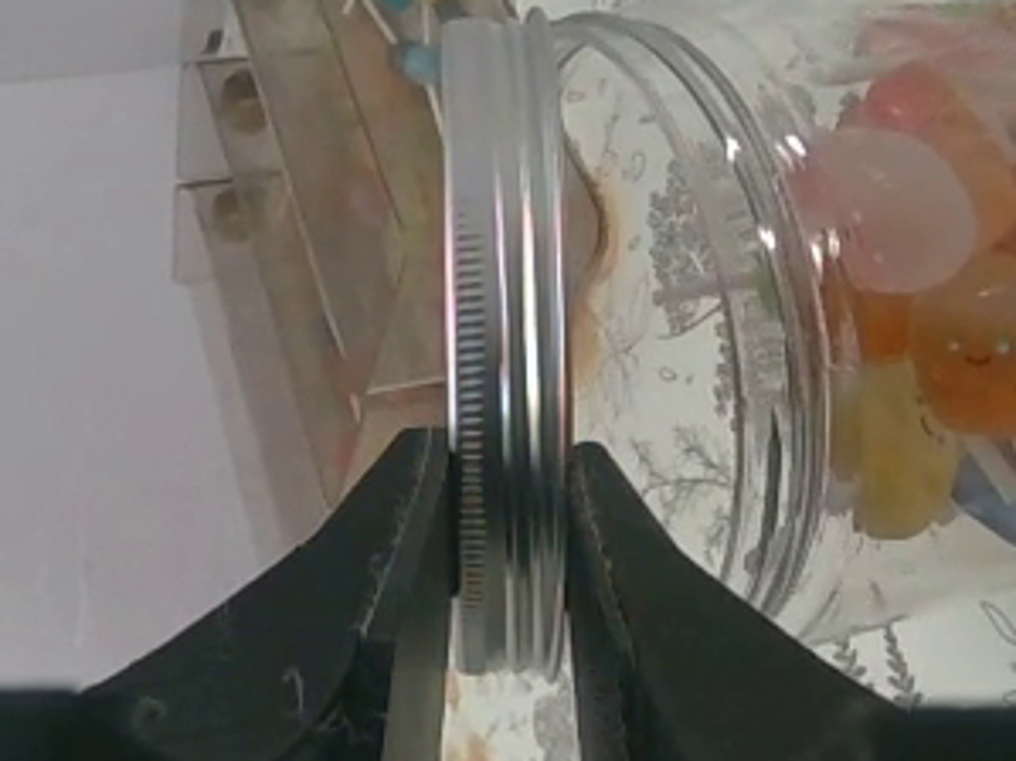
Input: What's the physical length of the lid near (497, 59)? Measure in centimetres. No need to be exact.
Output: Roughly 7 centimetres.
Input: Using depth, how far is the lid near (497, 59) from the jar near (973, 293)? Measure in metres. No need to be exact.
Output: Roughly 0.06 metres.
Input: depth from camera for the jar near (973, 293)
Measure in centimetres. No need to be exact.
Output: Roughly 15 centimetres.
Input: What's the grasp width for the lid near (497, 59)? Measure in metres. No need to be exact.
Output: Roughly 0.01 metres.
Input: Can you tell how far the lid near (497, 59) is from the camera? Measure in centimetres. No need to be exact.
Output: Roughly 14 centimetres.
